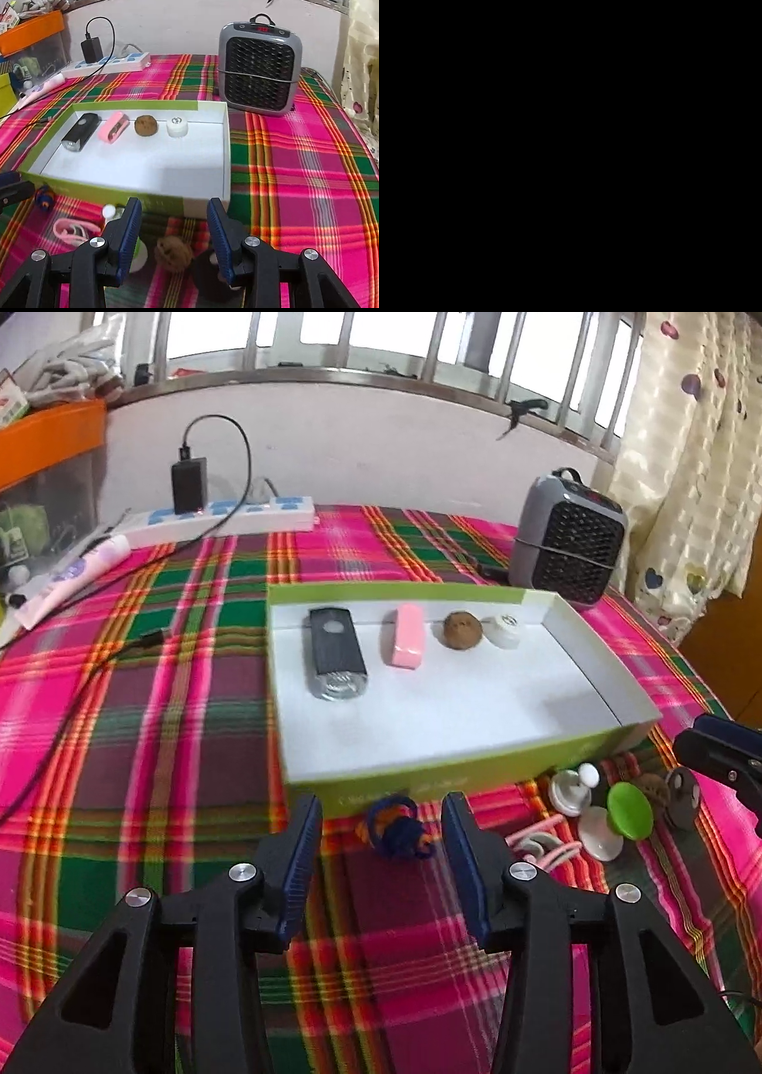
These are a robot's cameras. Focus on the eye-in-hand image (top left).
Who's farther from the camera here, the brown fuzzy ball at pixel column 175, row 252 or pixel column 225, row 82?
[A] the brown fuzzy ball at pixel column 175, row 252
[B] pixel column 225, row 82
[B]

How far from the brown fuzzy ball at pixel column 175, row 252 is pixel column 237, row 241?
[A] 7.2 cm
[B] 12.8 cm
[A]

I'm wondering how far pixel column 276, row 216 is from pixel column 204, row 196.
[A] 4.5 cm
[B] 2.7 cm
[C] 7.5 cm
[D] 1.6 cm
[C]

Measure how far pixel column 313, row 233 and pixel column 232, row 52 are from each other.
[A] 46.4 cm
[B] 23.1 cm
[B]

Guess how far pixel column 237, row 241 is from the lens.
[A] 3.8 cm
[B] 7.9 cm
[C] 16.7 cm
[B]

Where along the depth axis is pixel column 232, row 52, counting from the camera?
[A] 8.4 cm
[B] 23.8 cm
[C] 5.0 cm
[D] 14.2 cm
[B]

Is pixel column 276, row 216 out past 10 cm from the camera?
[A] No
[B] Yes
[B]

